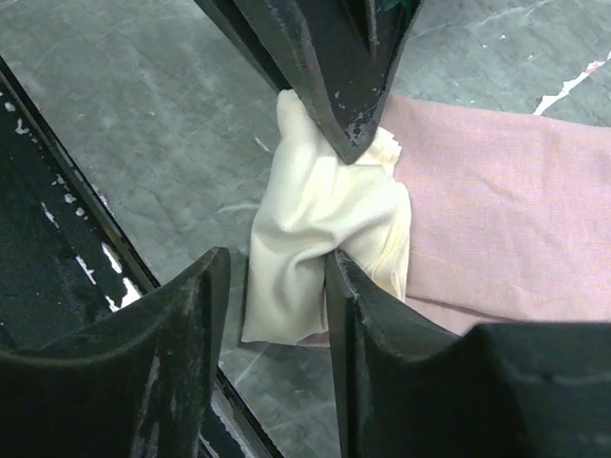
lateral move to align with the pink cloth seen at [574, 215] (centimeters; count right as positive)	11
